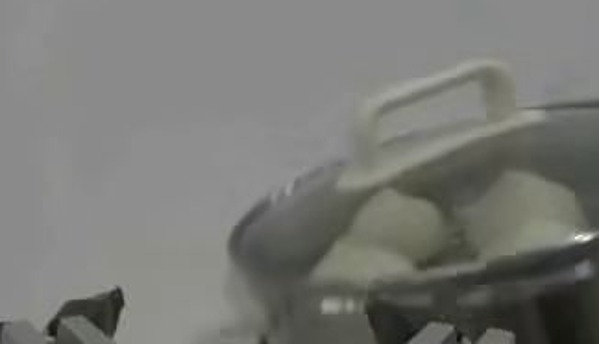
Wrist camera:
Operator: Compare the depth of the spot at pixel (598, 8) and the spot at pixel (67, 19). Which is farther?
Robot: The spot at pixel (598, 8)
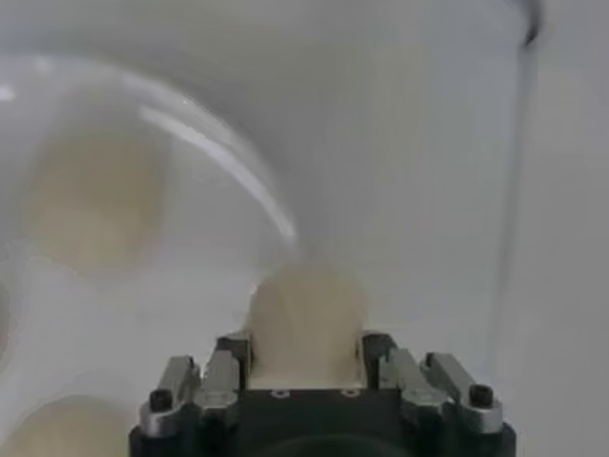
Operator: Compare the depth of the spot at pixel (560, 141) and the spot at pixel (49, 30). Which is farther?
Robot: The spot at pixel (560, 141)
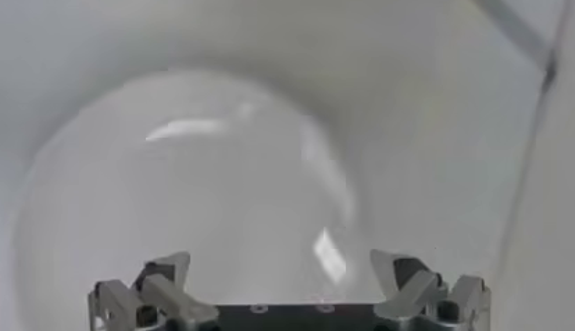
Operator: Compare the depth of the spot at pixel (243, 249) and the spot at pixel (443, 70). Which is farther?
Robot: The spot at pixel (443, 70)
